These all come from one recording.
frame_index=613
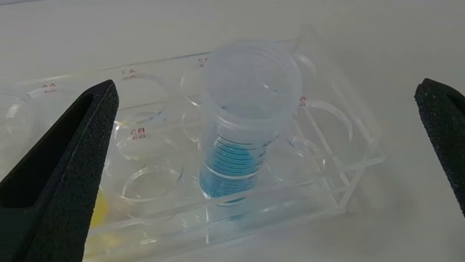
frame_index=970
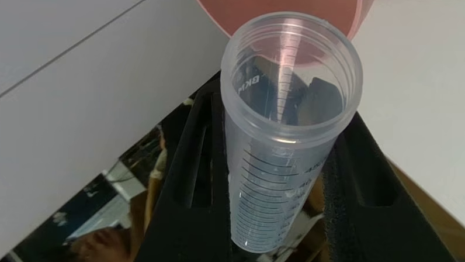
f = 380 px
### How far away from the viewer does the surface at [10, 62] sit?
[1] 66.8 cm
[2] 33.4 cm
2

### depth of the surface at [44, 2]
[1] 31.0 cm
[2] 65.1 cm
1

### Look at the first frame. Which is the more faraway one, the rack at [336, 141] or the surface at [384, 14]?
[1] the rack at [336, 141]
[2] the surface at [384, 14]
2

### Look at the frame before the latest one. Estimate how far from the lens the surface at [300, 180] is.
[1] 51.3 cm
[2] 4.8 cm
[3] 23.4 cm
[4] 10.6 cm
3

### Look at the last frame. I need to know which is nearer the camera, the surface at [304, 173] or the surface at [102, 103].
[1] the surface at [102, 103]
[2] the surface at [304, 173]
2

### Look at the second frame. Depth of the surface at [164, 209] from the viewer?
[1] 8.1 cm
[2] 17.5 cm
1

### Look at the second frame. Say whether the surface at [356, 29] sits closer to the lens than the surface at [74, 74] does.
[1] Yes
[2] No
1

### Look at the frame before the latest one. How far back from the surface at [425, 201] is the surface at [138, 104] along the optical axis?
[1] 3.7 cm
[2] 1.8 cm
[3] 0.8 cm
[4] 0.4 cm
1

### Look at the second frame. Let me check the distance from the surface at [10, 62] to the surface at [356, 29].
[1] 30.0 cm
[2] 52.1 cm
1

